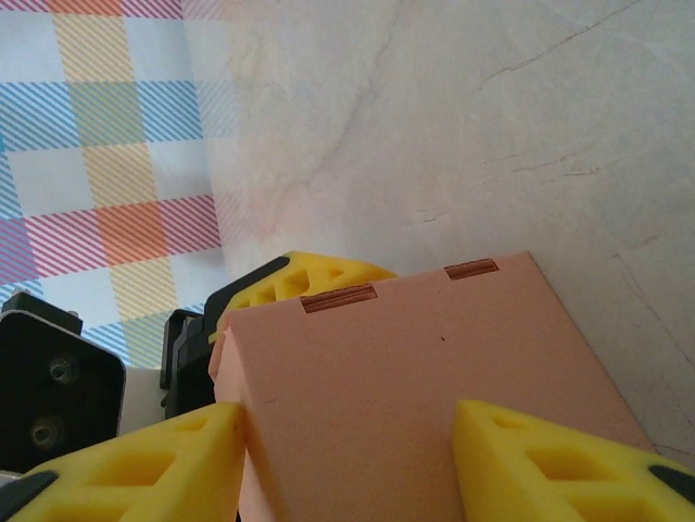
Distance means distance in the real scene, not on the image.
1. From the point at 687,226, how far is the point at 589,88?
1.7 inches
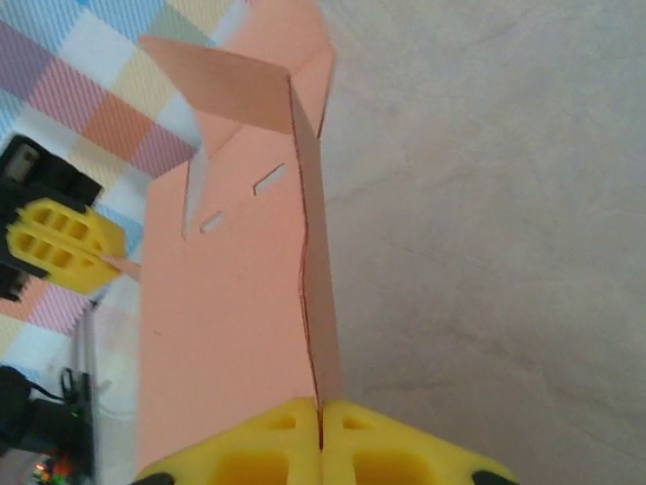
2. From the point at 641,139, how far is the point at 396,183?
6.5 inches
